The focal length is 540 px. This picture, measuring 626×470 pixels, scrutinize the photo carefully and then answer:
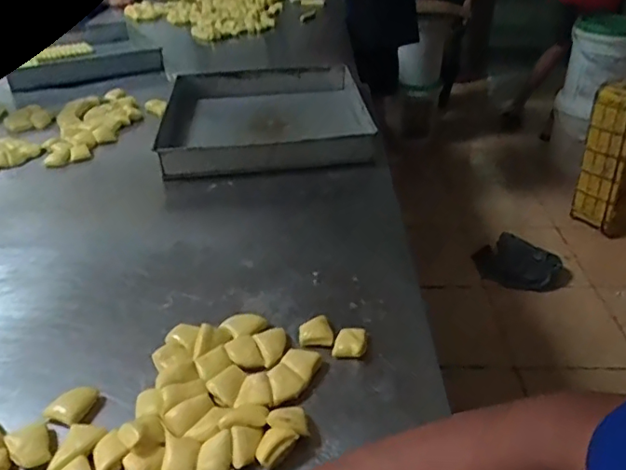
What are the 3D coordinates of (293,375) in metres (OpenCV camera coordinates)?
(-0.021, 0.152, 0.589)

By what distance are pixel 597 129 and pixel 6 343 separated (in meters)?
2.557

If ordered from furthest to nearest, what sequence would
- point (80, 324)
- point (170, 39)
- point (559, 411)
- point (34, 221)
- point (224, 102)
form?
point (170, 39), point (224, 102), point (34, 221), point (80, 324), point (559, 411)

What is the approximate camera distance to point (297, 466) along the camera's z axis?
506 mm

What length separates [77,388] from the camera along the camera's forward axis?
57.9 centimetres

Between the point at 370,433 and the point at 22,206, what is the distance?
72.8 centimetres

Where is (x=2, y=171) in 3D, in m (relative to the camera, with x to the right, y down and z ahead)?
(-0.594, -0.122, 1.038)

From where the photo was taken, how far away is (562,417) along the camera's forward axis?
0.980 feet

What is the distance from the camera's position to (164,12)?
7.061 feet

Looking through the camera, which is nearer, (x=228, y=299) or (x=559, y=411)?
(x=559, y=411)

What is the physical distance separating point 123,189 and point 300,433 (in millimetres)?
632

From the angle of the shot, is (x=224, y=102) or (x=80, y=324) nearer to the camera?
(x=80, y=324)

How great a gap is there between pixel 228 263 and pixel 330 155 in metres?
0.330

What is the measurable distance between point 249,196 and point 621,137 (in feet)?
6.661

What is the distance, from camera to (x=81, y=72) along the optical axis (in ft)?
4.862

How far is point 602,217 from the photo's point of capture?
7.427 feet

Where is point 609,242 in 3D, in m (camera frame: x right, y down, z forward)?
(1.252, 0.033, 2.289)

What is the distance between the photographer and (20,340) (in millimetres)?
662

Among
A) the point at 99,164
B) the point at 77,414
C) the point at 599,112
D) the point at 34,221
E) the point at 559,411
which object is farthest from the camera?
the point at 599,112

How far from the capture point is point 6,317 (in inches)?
27.34

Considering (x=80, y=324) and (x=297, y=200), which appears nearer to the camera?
(x=80, y=324)

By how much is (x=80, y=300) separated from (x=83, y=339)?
7.7 centimetres

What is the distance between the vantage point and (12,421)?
566 mm
